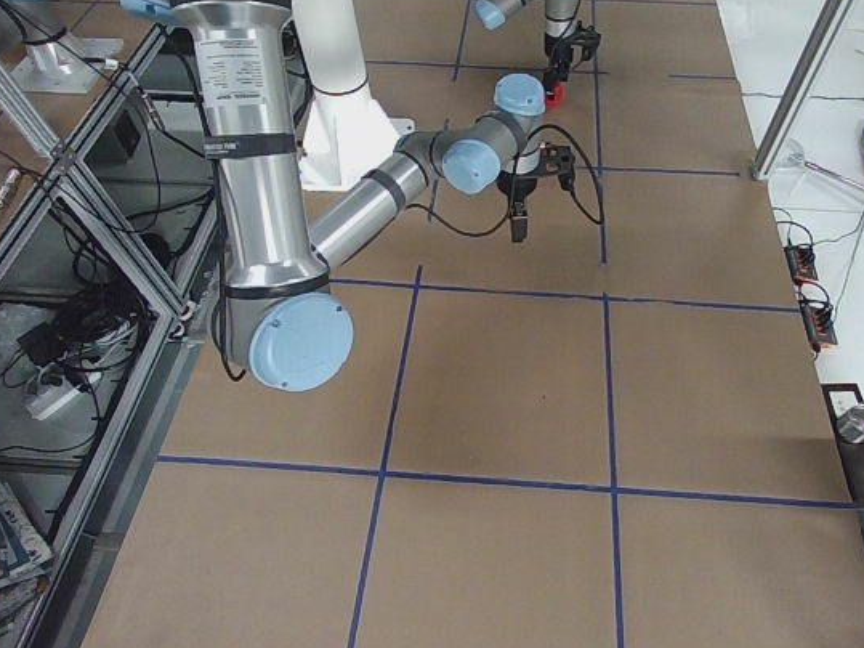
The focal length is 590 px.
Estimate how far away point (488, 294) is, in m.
1.240
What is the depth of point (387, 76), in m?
1.692
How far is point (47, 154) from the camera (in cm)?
151.8
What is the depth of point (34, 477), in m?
1.767
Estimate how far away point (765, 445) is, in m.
1.055
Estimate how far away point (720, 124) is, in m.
1.570
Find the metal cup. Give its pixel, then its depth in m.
(855, 424), 1.085 m
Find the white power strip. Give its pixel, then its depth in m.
(47, 403), 1.869 m
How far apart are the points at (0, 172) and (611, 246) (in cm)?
150.7
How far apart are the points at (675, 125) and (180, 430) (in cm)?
135.1
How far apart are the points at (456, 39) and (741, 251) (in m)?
1.067
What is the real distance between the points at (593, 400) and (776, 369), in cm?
36.4
